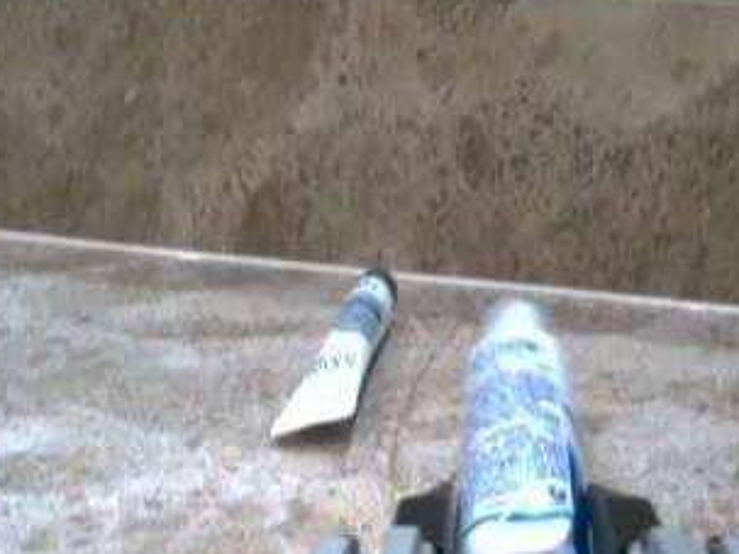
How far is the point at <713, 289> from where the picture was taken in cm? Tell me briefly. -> Roughly 40.8 cm from the viewpoint.
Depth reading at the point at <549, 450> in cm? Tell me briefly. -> Estimated at 20.6 cm.
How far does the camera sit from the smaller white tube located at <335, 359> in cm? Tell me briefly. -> 32.4 cm, roughly.
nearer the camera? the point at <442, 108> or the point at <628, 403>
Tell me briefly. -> It's the point at <628, 403>.
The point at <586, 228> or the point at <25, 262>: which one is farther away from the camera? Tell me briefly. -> The point at <25, 262> is deeper.
